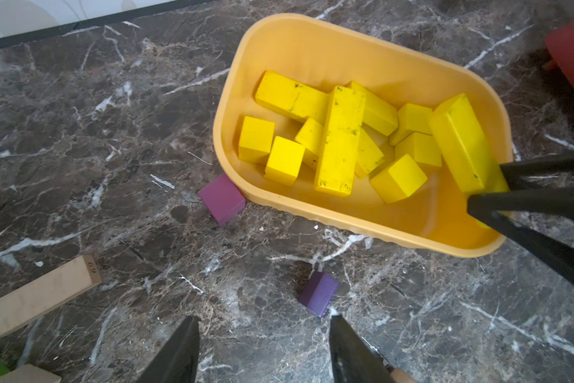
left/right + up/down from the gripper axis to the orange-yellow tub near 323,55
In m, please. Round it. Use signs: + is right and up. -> [+0.06, +0.11]
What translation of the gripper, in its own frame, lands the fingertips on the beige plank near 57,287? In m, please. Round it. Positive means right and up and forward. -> [-0.16, -0.05, +0.07]
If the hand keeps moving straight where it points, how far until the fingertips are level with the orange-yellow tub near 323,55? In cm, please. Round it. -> 20
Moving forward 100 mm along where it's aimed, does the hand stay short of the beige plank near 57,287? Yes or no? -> no
